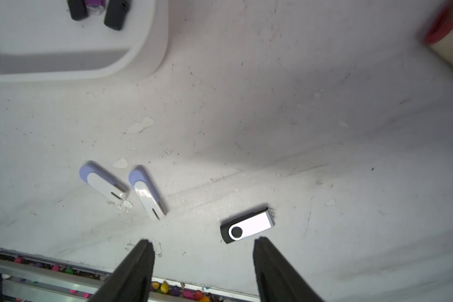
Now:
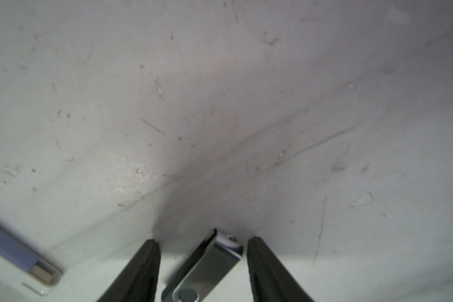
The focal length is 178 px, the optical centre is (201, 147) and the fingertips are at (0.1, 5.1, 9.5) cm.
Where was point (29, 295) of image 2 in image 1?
[152, 217]
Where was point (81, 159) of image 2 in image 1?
[201, 153]
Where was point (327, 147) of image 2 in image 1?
[314, 171]
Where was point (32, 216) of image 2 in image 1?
[166, 176]
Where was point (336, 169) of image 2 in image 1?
[318, 183]
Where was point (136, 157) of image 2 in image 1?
[226, 157]
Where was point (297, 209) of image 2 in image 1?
[297, 200]
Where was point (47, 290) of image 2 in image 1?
[162, 216]
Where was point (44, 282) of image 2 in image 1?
[163, 211]
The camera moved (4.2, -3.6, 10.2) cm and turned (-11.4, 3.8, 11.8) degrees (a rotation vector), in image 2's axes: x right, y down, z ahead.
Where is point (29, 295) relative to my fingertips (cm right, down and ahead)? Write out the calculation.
In image 1: (152, 217)
Lens distortion: small
Corrected for the turn = (152, 217) rotated by (11.4, -3.8, -11.8) degrees = (154, 189)
Disparity in x = 154 - 29 = 125 px
Pixels from centre = 154 - 201 = -47 px
Depth = (focal length × move right - pixels from centre × move ahead) / disparity = (178 × 4.2 - (-47) × 10.2) / 125 = (747.6 - (-479.4)) / 125 = 1227 / 125 = 9.8 cm
Right of the camera ≈ -9.6 cm
Down from the camera ≈ 7.6 cm
Offset = (right, down, depth) - fingertips = (-9.6, 7.6, 9.8) - (0.1, 5.1, 9.5) = (-9.7, 2.5, 0.3) cm
Would the fingertips close on that exact spot? no
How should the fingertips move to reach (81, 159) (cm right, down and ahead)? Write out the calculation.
In image 1: (201, 153)
Lens distortion: small
Corrected for the turn = (201, 153) rotated by (11.4, -3.8, -11.8) degrees = (187, 119)
Disparity in x = 187 - 81 = 106 px
Pixels from centre = 187 - 201 = -14 px
Depth = (focal length × move right - pixels from centre × move ahead) / disparity = (178 × 4.2 - (-14) × 10.2) / 106 = (747.6 - (-142.8)) / 106 = 890.4 / 106 = 8.4 cm
Right of the camera = (x - centre x) × depth / focal length = (81 - 201) × 8.4 / 178 = -5.7 cm
Down from the camera = (y - centre y) × depth / focal length = (159 - 147) × 8.4 / 178 = 0.6 cm
Offset = (right, down, depth) - fingertips = (-5.7, 0.6, 8.4) - (0.1, 5.1, 9.5) = (-5.8, -4.5, -1.1) cm
Would the fingertips close on that exact spot? no
